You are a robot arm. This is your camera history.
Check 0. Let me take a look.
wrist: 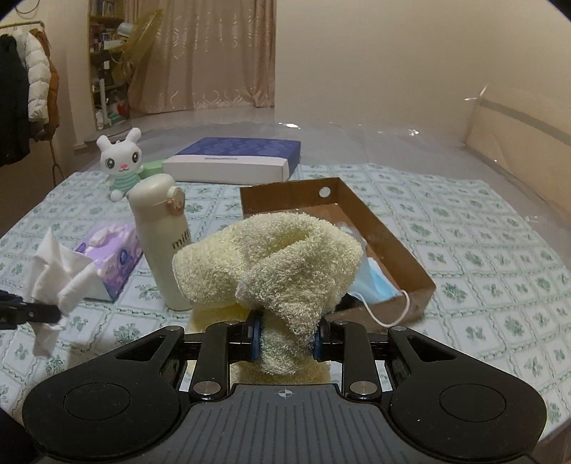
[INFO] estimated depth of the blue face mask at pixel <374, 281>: 0.331 meters.
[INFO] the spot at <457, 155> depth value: 1.020 meters.
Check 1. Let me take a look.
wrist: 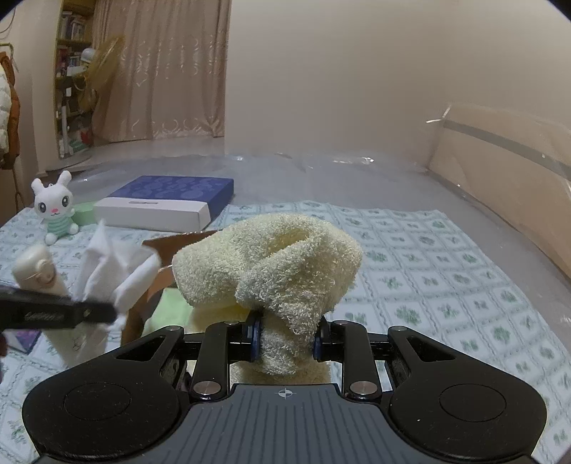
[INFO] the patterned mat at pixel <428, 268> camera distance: 0.531 meters.
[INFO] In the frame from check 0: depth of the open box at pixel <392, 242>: 0.378 meters.
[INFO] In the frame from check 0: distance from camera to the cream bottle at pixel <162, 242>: 0.284 meters.
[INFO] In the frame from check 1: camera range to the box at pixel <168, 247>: 0.463 meters.
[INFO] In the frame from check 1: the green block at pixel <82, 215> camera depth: 0.597 meters.
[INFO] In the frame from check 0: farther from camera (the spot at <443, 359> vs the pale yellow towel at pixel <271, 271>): The pale yellow towel at pixel <271, 271>.
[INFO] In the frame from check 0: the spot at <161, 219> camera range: 0.272 meters.
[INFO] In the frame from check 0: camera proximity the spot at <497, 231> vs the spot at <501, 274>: The spot at <501, 274>.
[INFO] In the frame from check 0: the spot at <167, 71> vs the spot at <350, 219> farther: The spot at <167, 71>.
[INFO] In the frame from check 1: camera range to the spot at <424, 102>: 1.202 meters.
